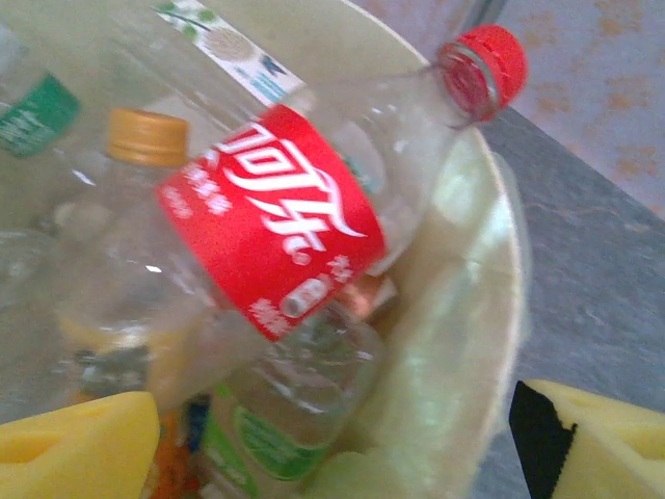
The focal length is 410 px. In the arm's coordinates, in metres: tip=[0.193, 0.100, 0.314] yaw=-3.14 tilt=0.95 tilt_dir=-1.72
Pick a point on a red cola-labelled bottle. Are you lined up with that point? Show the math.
Red cola-labelled bottle: at (270, 224)
Where the gripper would land, going straight down: (298, 426)
Gap right in the image ~ -0.017 m
Gap up in the image ~ 0.042 m
Image right, in the arm's axes = (cos(yaw), sin(yaw)) = (cos(-3.14), sin(-3.14)) = (-1.000, -0.002)
Image up, in the arm's axes = (-sin(yaw), cos(yaw)) = (0.002, -1.000)
Move = gap right * image right + gap up * image up = -0.017 * (-1.000, -0.002) + 0.042 * (0.002, -1.000) = (0.017, -0.042) m
Goal = tip + move = (0.193, 0.100) + (0.017, -0.042) = (0.210, 0.058) m
Length of the move = sqrt(0.017**2 + (-0.042)**2) = 0.045 m
Lined up (within 0.02 m)? 0.045 >= 0.02, so no
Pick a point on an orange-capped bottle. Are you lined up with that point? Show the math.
Orange-capped bottle: at (145, 134)
Where the gripper would land, going straight down: (298, 426)
Gap right in the image ~ -0.066 m
Gap up in the image ~ 0.099 m
Image right, in the arm's axes = (cos(yaw), sin(yaw)) = (cos(-3.14), sin(-3.14)) = (-1.000, -0.002)
Image up, in the arm's axes = (-sin(yaw), cos(yaw)) = (0.002, -1.000)
Move = gap right * image right + gap up * image up = -0.066 * (-1.000, -0.002) + 0.099 * (0.002, -1.000) = (0.066, -0.099) m
Goal = tip + move = (0.193, 0.100) + (0.066, -0.099) = (0.259, 0.001) m
Length of the move = sqrt(0.066**2 + (-0.099)**2) = 0.119 m
Lined up (within 0.02 m)? 0.119 >= 0.02, so no
